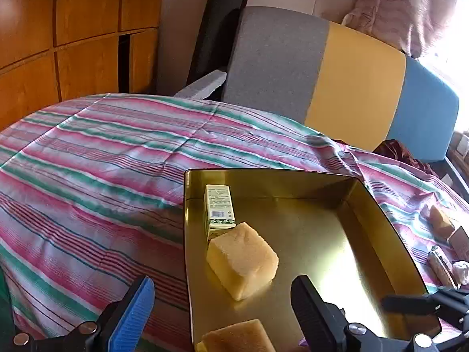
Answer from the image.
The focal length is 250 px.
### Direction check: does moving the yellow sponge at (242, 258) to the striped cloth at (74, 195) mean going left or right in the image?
Left.

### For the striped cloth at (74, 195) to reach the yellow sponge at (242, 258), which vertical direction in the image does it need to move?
Down.

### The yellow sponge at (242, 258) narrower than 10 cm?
Yes.

